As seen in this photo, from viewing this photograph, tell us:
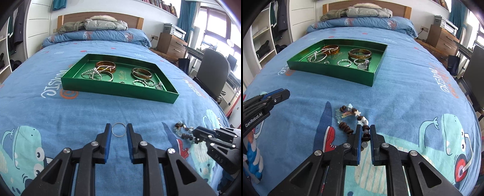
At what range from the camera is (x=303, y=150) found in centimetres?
10.7

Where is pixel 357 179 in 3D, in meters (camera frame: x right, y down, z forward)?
(-0.011, 0.104, 0.094)

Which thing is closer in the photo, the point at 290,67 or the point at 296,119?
the point at 296,119

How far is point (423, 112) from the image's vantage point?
158 mm

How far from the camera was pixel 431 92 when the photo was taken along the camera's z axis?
19.7 cm

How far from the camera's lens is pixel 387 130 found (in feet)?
0.45

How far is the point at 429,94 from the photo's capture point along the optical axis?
191 millimetres

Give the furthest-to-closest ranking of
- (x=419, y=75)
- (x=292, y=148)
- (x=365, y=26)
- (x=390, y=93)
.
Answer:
(x=365, y=26) > (x=419, y=75) > (x=390, y=93) > (x=292, y=148)

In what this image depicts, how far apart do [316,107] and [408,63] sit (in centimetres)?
31.4

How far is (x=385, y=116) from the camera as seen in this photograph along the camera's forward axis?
5.96 inches

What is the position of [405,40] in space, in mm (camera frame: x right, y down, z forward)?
(326, -511, 583)

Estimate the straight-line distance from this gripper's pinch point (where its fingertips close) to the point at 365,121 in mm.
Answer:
11

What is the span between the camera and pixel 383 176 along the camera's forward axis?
0.319 ft

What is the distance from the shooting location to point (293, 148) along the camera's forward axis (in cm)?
10.5

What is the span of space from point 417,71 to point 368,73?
19.3 cm

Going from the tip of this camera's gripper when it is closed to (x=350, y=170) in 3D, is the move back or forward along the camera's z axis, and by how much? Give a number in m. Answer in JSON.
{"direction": "back", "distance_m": 0.028}

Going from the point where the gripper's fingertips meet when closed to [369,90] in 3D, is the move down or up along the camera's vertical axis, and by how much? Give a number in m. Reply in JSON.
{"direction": "up", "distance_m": 0.061}

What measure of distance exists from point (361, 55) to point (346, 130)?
215mm

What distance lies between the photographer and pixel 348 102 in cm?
16.3

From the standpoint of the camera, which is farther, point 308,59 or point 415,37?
point 415,37

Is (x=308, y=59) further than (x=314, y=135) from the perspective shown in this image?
Yes

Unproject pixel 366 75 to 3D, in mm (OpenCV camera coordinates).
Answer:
(2, -52, 174)

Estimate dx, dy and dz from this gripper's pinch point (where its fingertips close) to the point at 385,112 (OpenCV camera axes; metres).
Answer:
(0.033, -0.019, 0.027)

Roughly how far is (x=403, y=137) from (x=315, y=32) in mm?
1301

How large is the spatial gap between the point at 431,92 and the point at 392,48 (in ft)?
1.00

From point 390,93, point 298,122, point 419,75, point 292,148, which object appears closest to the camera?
point 292,148

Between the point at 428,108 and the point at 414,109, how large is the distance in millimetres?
36
